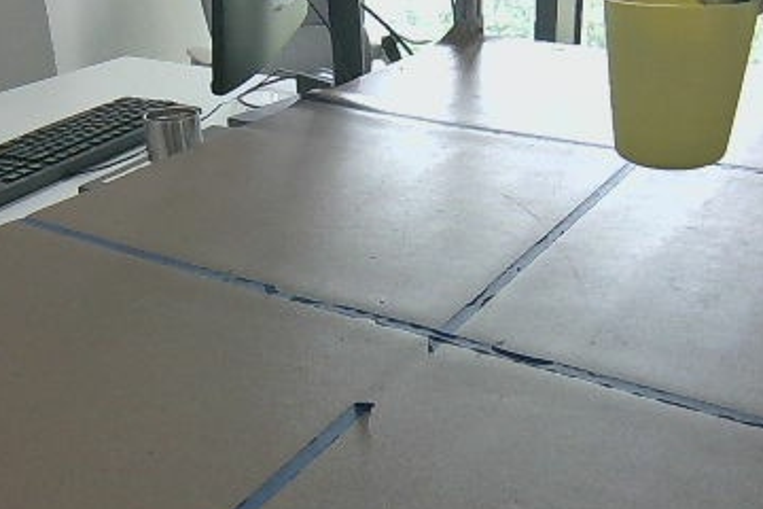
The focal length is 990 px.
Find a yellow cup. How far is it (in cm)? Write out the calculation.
Pixel: (679, 51)
Endpoints: (611, 78), (742, 78)
Span in pixels = 742 - 611 = 131 px
Actual span ≈ 6.6 cm
Depth = focal length * actual span / span in pixels = 990 * 6.6 / 131 = 49.9 cm
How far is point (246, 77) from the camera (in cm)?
105.6
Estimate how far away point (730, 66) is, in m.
0.501
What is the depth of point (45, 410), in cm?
55.3
